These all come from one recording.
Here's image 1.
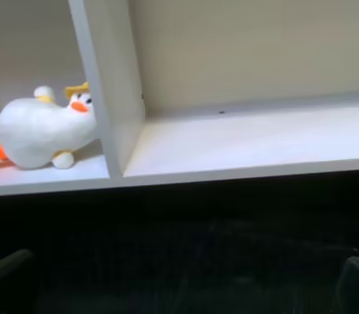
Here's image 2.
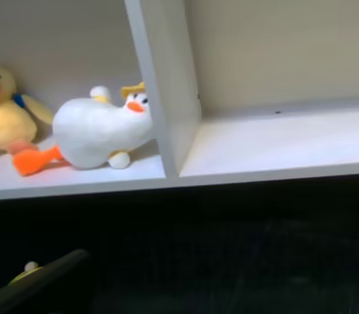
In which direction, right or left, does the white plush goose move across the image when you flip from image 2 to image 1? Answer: Left
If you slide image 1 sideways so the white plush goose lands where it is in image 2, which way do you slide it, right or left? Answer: Right
